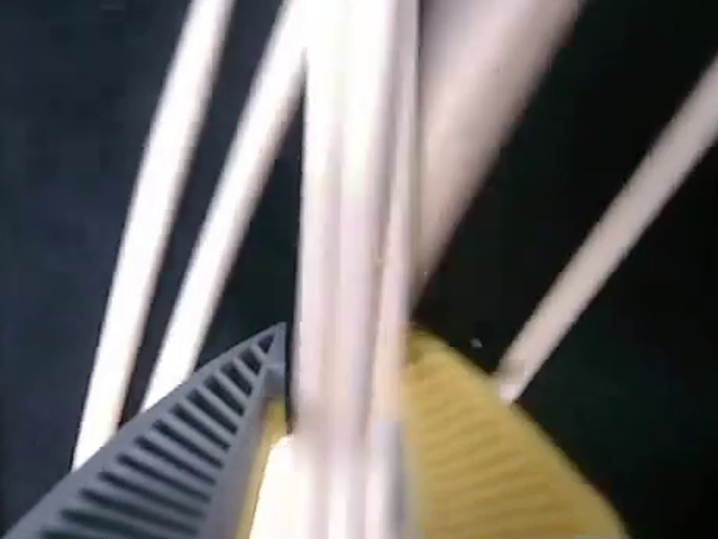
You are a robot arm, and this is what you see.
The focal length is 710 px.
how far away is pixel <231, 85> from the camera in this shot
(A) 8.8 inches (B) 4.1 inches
B
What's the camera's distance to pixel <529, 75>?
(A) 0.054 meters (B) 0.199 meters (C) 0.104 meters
C
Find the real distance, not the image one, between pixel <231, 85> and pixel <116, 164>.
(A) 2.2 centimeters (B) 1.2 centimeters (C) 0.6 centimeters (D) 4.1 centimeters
A
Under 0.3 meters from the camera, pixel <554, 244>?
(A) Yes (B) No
A
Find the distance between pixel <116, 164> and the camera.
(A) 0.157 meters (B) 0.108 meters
B
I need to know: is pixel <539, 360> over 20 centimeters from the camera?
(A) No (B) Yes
A
